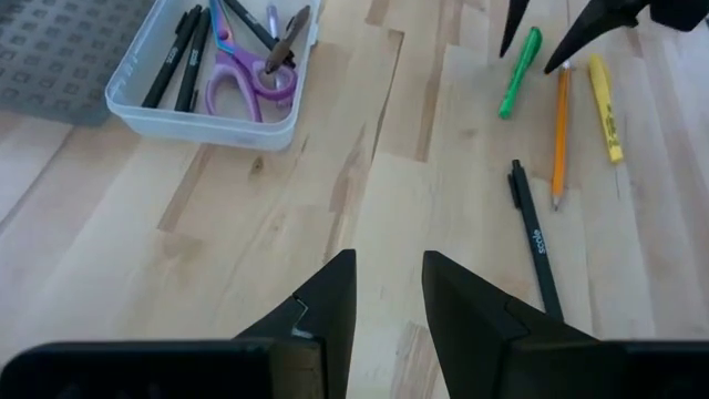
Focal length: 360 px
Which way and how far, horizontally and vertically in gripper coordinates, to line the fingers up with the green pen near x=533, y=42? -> Aligning the claw with the green pen near x=533, y=42 in the gripper's frame takes 16.9 cm to the right and 8.6 cm up.
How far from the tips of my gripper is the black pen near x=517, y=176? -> About 22.2 cm straight-line.
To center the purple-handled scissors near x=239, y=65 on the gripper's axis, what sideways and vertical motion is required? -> Move 10.9 cm to the left and 6.1 cm up.
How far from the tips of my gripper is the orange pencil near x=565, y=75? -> About 35.4 cm straight-line.
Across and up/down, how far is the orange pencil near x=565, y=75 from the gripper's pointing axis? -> The sideways and vertical offset from the gripper's axis to the orange pencil near x=565, y=75 is 20.0 cm to the right and 5.4 cm up.
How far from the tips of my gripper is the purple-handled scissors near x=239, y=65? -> About 25.6 cm straight-line.
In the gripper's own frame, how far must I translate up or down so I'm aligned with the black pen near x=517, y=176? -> For the arm to point straight at the black pen near x=517, y=176, its up/down shift in the gripper frame is 2.4 cm down.
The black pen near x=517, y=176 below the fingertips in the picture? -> No.
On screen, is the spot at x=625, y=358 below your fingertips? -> Yes.
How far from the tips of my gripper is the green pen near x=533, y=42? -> About 35.7 cm straight-line.
